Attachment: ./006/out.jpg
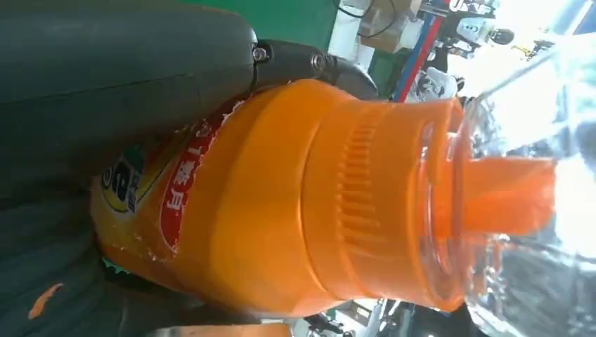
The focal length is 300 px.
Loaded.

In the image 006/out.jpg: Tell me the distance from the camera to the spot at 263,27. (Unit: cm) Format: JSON {"answer_cm": 50.0}
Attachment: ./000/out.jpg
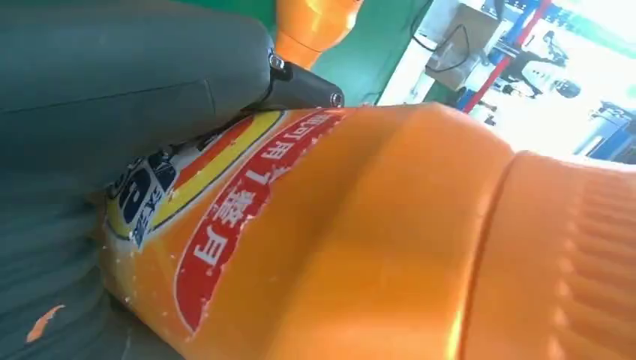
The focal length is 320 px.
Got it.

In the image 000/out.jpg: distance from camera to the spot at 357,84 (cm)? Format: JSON {"answer_cm": 67.9}
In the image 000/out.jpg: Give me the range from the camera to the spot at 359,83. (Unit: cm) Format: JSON {"answer_cm": 68.5}
